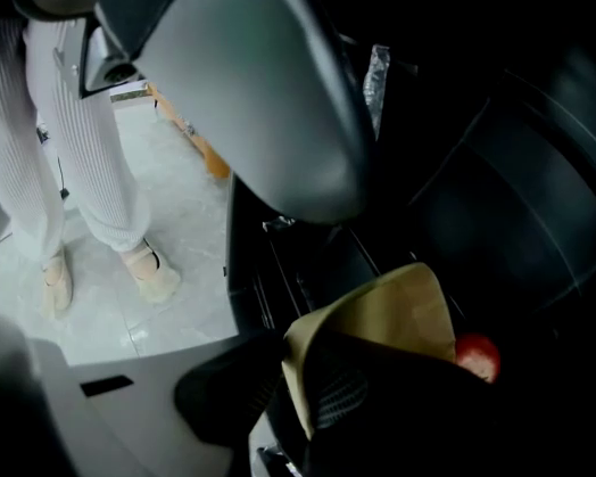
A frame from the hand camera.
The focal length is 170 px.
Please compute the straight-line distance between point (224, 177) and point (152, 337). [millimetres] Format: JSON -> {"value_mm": 445}
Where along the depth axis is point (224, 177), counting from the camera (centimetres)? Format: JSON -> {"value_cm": 42.9}
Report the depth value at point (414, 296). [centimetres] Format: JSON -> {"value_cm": 15.4}
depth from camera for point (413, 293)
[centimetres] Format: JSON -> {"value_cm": 15.3}
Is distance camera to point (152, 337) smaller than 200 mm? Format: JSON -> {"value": false}
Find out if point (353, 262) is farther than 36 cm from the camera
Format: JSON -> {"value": false}
